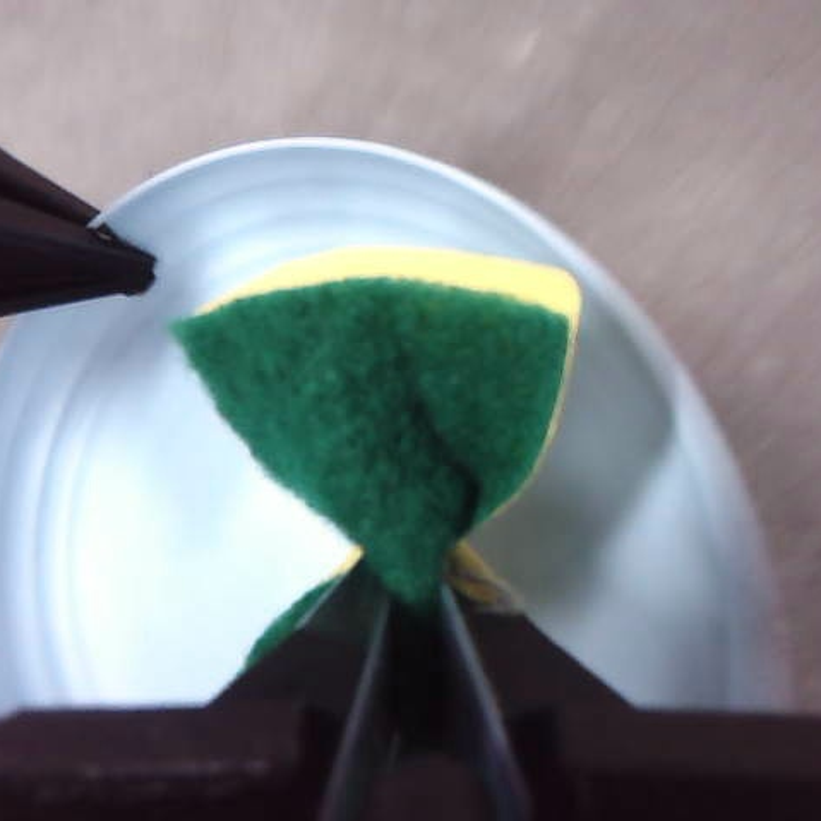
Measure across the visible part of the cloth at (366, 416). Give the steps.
True size: about 5.5 cm
Opposite edges: (210, 389), (546, 448)
Size in pixels = sqrt((546 - 210)^2 + (448 - 389)^2) = 341 px
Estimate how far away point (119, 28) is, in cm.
48.8
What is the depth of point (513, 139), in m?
0.39
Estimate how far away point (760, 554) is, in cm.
28.4
